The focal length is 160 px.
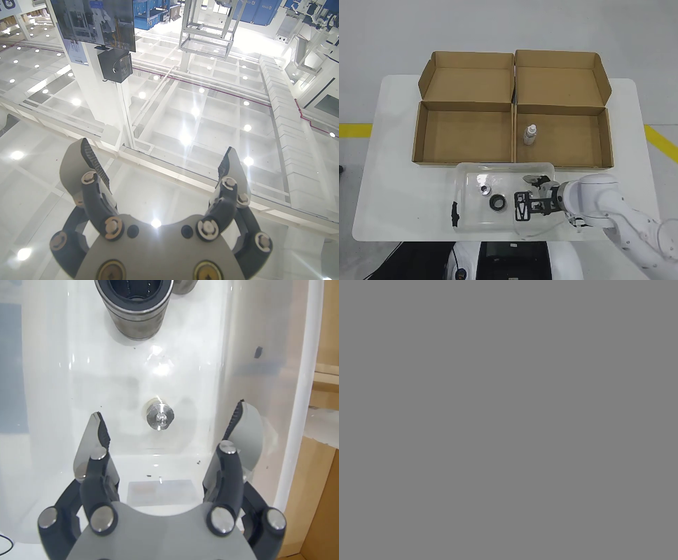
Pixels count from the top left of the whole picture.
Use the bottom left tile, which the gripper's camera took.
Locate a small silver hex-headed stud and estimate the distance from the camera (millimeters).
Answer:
(160,416), 140 millimeters

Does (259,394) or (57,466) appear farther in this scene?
(57,466)

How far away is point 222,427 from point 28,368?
216mm

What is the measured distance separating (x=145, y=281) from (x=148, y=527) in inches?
6.52

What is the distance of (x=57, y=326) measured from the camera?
14.7 cm

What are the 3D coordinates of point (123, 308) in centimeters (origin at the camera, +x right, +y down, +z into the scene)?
(-3.0, -7.1, 9.6)

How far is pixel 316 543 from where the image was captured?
0.267 m

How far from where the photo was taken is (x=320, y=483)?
0.254 m

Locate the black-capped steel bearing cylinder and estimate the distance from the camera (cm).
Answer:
[133,289], 13.6 cm

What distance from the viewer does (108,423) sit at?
18.1 cm

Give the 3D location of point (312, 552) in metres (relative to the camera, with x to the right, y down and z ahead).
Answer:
(0.260, 0.244, 0.272)

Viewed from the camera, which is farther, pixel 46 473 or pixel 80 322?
pixel 46 473

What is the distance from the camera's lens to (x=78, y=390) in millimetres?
166

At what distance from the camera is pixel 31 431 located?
0.167 m

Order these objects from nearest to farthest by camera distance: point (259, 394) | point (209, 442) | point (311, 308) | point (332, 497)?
1. point (311, 308)
2. point (259, 394)
3. point (209, 442)
4. point (332, 497)

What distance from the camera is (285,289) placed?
10.0cm

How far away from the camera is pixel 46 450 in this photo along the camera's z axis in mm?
176

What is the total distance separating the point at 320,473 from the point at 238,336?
0.262 metres

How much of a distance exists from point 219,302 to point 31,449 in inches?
10.36
